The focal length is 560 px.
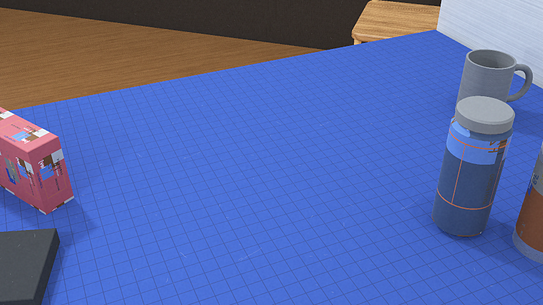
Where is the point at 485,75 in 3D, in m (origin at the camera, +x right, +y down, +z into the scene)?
(0.302, -0.108, 0.786)

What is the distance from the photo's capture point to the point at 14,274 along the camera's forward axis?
1.805 feet

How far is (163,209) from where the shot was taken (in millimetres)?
666

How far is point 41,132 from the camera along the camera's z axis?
63.9 cm

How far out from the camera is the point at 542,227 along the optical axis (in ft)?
1.873

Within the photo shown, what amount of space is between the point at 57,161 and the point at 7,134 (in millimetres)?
63

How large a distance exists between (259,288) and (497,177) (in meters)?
0.271

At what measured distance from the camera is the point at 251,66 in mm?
989

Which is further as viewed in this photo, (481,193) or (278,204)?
(278,204)

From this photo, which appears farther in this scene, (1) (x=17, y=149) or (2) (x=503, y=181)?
(2) (x=503, y=181)

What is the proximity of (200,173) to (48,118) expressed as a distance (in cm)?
28.3

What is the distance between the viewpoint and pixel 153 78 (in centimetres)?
285.8

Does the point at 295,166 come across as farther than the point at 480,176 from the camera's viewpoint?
Yes

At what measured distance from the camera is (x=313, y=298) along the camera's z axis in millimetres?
553

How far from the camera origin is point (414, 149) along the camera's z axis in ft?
2.531

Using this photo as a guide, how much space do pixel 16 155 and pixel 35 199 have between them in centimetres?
5.9

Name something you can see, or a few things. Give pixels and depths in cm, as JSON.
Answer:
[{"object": "jar", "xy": [472, 165], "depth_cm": 56.5}, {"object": "mug", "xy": [491, 77], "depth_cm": 78.5}]

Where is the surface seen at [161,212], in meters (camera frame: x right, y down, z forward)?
(-0.130, 0.071, 0.662)
